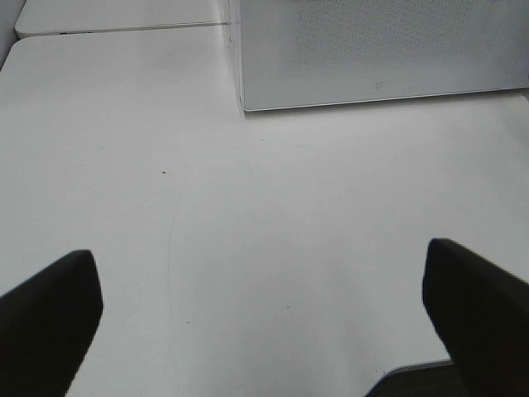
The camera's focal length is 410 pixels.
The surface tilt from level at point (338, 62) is 88 deg.
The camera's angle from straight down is 38 deg.
